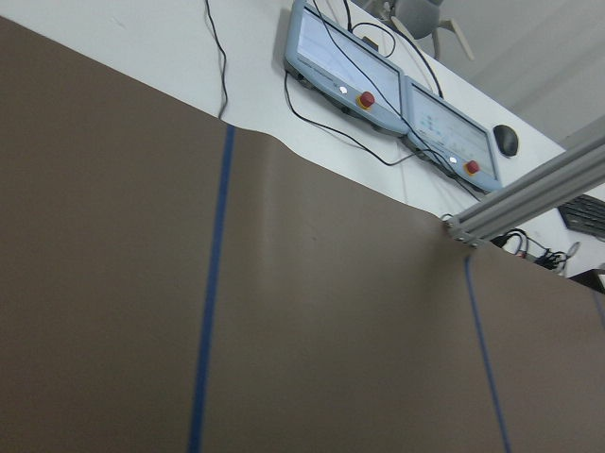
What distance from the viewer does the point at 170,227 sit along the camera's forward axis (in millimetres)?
419

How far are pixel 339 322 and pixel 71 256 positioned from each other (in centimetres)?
27.3

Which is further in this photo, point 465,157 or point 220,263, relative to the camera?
point 465,157

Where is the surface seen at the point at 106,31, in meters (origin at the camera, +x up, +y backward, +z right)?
(0.279, -0.618, -0.277)

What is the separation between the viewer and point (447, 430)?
1.641 ft

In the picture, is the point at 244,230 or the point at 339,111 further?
the point at 339,111

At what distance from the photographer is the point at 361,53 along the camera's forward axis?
3.114ft

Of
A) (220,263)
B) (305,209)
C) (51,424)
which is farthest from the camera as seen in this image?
(305,209)

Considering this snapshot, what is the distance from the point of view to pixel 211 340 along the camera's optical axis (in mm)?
393

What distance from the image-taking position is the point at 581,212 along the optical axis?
1303mm

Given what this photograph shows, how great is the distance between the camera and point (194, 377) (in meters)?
0.369

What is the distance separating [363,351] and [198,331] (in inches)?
7.46

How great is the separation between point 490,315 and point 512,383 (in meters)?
0.097

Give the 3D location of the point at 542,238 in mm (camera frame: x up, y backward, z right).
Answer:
(-23, -1106, 602)

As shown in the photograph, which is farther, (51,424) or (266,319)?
(266,319)

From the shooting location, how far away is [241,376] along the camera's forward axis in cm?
39.4

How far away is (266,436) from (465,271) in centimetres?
41.4

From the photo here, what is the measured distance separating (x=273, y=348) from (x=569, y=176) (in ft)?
1.391

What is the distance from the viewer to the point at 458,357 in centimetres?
56.7

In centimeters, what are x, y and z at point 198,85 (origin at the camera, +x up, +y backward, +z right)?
(22.1, -67.4, -15.9)

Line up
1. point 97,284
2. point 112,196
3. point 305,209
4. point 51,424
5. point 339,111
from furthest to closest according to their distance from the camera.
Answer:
1. point 339,111
2. point 305,209
3. point 112,196
4. point 97,284
5. point 51,424

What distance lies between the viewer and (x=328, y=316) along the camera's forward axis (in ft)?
1.571

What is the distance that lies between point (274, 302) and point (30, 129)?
273 millimetres
